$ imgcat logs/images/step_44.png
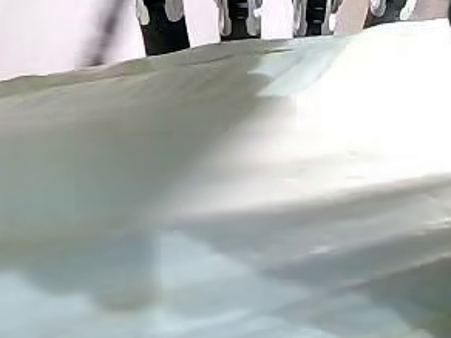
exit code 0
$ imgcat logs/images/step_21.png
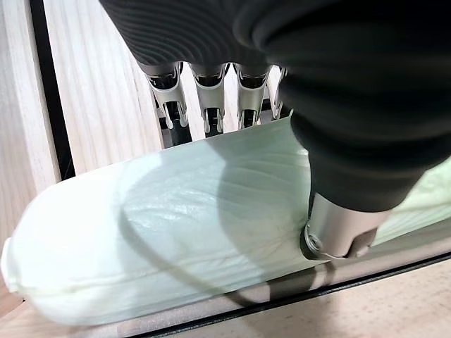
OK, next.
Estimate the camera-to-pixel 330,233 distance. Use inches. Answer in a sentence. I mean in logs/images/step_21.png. Relative to the camera, pixel 330,233 sits at a depth of 3.1 in.
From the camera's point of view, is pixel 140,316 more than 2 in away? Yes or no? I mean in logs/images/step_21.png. yes
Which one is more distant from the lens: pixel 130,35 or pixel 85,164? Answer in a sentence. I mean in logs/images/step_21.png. Between pixel 85,164 and pixel 130,35, the one that lies farther from the camera is pixel 85,164.
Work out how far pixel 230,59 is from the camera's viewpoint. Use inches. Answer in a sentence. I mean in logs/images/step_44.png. The distance between the lens and pixel 230,59 is 4.4 in.
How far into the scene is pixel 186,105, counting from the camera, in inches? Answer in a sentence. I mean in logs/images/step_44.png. Measured from the camera, pixel 186,105 is 4.2 in away.
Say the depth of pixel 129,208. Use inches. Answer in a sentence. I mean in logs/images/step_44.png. Along the camera's viewing axis, pixel 129,208 is 3.5 in out.
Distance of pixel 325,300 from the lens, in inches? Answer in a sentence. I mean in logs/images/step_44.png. Pixel 325,300 lies at roughly 4.0 in from the camera.
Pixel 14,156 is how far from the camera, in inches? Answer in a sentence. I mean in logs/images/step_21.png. Looking through the camera, pixel 14,156 is about 5.7 in away.
